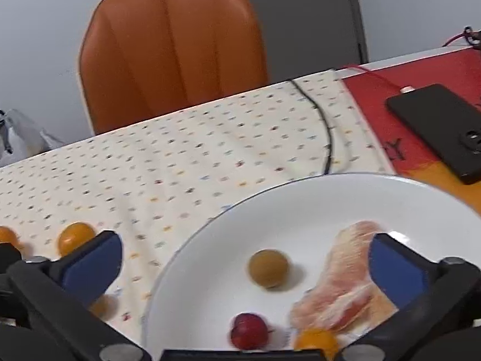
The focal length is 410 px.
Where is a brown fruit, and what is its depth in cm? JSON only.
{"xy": [268, 268], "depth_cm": 25.3}
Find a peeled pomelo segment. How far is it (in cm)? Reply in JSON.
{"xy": [342, 287], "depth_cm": 22.3}
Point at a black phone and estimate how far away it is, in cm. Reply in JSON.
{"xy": [456, 132], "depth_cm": 34.6}
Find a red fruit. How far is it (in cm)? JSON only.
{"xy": [248, 330], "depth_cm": 21.0}
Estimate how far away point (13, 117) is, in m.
1.815
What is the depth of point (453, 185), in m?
0.304
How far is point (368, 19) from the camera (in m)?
1.808
